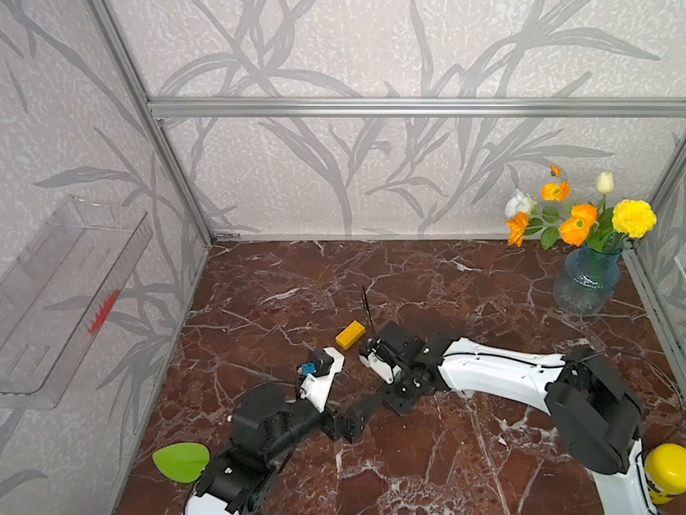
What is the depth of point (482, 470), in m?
0.848
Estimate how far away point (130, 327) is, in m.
0.936
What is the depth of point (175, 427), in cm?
90.4
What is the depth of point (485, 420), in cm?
90.9
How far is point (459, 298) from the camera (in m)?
1.104
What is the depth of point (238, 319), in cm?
106.7
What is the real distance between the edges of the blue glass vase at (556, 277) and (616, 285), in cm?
12.7
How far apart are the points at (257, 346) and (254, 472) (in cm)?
45.3
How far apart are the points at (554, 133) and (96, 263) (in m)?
0.961
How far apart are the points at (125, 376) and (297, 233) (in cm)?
54.6
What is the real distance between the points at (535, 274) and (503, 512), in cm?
58.3
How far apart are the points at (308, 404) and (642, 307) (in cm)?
84.3
